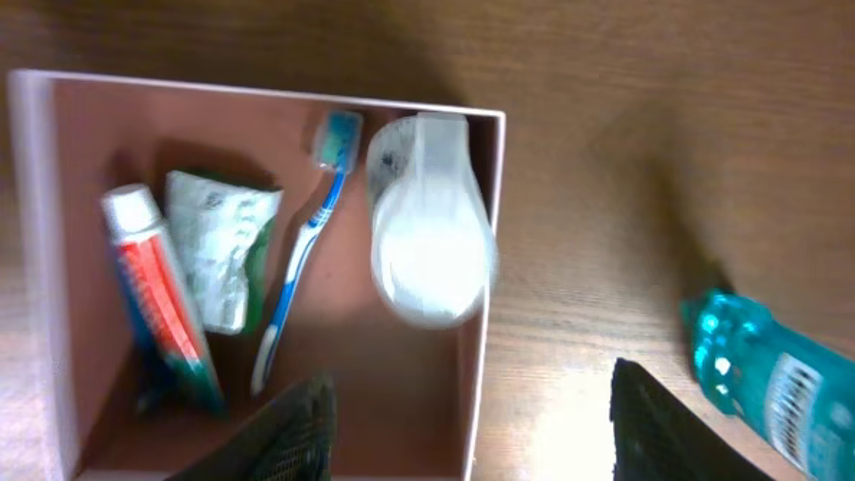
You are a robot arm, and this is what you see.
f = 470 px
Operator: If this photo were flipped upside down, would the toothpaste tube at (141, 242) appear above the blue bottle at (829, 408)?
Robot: no
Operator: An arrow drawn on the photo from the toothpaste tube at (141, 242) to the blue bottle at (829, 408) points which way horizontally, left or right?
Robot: right
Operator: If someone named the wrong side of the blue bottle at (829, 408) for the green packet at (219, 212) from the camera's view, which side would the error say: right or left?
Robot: right
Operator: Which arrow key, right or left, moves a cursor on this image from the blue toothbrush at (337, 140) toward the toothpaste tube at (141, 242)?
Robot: left
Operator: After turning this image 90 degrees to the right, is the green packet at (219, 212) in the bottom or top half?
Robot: top
